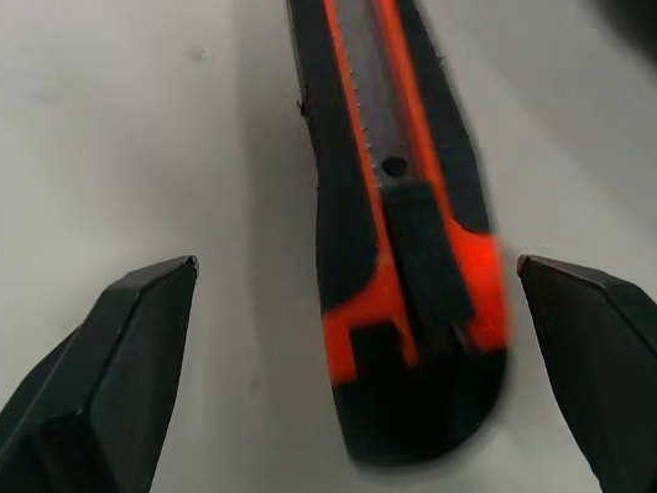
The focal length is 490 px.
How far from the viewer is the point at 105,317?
7.1 centimetres

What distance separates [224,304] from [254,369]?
0.016 m

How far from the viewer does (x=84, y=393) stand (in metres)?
0.060

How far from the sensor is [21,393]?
0.062 metres

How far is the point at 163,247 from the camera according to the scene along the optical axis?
111 mm

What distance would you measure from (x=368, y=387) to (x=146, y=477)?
3.8 centimetres

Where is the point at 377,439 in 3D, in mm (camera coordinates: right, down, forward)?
(9, 34, 86)

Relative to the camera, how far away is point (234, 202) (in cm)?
11.4

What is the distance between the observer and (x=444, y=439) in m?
0.086

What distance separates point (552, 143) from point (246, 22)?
0.082 metres

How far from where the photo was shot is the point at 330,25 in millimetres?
109

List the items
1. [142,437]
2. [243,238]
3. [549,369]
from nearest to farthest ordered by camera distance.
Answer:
[142,437], [549,369], [243,238]

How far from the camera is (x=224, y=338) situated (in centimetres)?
10.5

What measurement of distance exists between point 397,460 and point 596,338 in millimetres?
39

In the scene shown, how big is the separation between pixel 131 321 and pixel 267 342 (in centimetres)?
3.9

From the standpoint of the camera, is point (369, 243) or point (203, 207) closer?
point (369, 243)

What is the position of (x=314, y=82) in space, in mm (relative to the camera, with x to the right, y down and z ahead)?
(-3, -35, 106)

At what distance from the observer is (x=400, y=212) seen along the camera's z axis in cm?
9.1

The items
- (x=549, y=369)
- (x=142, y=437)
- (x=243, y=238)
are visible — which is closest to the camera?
(x=142, y=437)

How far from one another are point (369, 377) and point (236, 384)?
3.1 centimetres

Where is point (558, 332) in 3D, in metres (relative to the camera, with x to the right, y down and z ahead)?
(0.042, 0.016, 0.089)

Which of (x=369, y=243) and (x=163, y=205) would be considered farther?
(x=163, y=205)

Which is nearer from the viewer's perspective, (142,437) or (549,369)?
(142,437)
